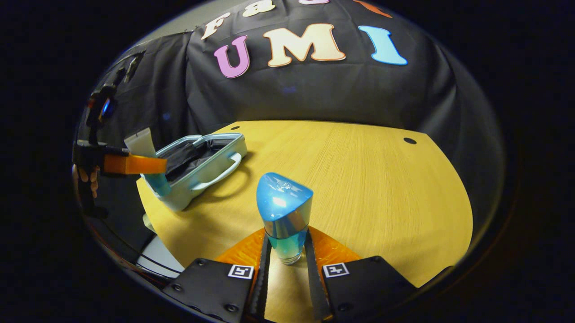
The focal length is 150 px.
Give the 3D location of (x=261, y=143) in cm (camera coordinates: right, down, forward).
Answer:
(-10.4, -9.7, 54.5)

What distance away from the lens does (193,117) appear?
950 millimetres

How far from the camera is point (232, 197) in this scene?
30.7 cm

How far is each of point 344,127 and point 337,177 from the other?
38.2 centimetres

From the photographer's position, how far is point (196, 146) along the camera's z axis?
482 mm

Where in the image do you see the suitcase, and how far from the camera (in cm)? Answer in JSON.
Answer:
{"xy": [202, 157], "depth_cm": 50.2}

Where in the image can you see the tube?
(141,143)

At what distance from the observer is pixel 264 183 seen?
9.3 cm

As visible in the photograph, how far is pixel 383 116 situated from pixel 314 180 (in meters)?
0.540

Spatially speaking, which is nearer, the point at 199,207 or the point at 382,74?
the point at 199,207

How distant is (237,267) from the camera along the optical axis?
6.1 centimetres

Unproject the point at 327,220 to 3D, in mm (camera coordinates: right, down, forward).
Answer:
(68, 109, 229)

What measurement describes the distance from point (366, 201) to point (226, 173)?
304 mm

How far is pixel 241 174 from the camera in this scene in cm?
38.3

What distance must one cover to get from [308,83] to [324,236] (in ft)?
2.301

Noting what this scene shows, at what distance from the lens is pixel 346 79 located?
1.660 feet

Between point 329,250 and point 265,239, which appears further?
point 265,239

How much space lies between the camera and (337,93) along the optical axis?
0.568m

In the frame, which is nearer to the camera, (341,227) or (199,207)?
(341,227)

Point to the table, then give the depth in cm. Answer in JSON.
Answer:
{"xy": [382, 188], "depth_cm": 26.6}
